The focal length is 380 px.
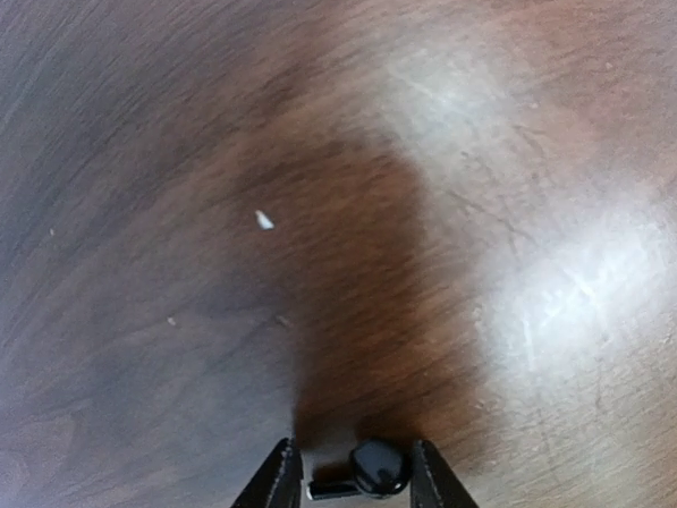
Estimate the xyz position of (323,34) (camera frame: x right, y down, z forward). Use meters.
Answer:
(-0.003, -0.047, 0.073)

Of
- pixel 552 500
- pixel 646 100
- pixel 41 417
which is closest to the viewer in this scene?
pixel 646 100

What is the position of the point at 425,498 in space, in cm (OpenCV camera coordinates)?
(1.9, 5.4, 7.1)

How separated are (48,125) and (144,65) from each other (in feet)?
0.130

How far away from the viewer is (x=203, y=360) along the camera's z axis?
0.310 feet

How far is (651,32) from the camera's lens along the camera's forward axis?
60 mm

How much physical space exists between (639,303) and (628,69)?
57mm

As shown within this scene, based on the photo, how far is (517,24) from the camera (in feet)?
0.217

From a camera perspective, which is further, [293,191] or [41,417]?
[41,417]

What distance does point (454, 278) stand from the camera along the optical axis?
80 millimetres

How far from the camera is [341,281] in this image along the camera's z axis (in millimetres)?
84

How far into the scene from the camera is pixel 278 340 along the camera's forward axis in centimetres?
9.0

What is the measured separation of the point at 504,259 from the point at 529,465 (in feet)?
0.207

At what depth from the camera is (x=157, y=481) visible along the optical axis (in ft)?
0.363

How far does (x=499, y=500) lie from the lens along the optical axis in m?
0.092

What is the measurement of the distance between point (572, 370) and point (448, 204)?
53 millimetres

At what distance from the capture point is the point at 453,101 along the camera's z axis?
72 millimetres

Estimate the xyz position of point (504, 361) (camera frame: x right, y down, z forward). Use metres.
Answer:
(0.039, 0.026, 0.083)

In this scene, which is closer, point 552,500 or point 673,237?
point 673,237

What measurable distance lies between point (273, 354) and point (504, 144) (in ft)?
0.236

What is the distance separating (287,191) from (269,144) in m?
0.011

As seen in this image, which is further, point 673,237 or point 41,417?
point 41,417

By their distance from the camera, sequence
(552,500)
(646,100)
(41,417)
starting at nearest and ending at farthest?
(646,100), (552,500), (41,417)
